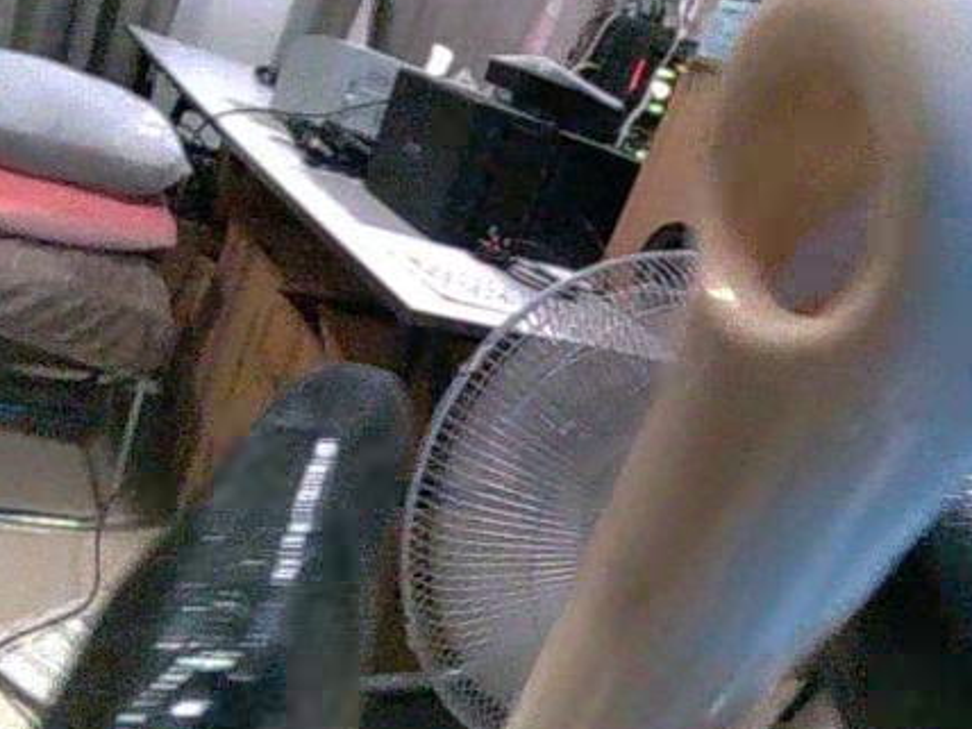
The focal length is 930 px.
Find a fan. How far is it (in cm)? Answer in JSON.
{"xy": [537, 423], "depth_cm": 74.7}
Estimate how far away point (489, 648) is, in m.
0.746
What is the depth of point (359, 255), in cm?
96.3
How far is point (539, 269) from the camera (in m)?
1.216
